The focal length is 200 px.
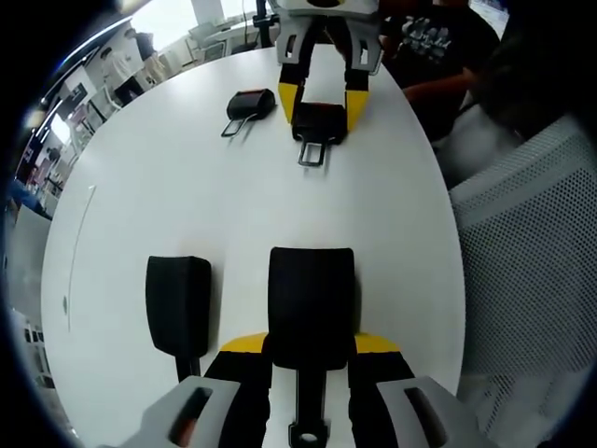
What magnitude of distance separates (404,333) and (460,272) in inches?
2.88

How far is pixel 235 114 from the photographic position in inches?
7.28

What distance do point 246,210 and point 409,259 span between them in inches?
5.37

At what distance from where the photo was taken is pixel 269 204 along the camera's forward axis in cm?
15.8

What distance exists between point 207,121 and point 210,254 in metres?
0.192

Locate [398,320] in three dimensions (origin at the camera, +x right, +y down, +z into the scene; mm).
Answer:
(66, 58, 123)

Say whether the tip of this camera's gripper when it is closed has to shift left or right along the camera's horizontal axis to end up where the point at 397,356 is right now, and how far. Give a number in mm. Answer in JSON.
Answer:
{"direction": "right", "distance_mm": 36}

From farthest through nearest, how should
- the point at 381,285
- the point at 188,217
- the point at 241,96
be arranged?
the point at 241,96 → the point at 188,217 → the point at 381,285

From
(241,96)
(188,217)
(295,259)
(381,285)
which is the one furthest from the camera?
(241,96)

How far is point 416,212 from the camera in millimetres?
150

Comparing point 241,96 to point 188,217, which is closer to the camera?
point 188,217

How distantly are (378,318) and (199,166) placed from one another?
22.1cm

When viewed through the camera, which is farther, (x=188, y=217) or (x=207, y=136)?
(x=207, y=136)

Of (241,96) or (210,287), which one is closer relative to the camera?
(210,287)

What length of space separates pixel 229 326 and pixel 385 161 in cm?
19.6

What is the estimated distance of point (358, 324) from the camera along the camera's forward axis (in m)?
0.125

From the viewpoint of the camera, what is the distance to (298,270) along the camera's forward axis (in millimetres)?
109

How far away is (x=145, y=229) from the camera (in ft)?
0.522

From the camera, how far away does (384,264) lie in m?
0.137

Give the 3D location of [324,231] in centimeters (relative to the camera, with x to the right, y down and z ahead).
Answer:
(1.2, -0.6, 14.8)

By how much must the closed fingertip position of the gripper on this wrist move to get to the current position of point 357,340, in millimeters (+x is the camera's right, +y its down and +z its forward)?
(22, -7, -26)

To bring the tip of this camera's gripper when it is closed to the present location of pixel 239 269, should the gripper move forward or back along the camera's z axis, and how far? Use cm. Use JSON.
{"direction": "forward", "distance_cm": 2.6}

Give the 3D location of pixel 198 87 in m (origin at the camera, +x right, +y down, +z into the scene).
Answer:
(-0.224, -0.312, 0.267)

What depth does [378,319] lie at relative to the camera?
0.125 m

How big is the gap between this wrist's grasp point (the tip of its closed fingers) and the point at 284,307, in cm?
2.9

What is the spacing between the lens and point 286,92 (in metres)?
0.155

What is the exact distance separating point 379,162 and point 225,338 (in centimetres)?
19.9
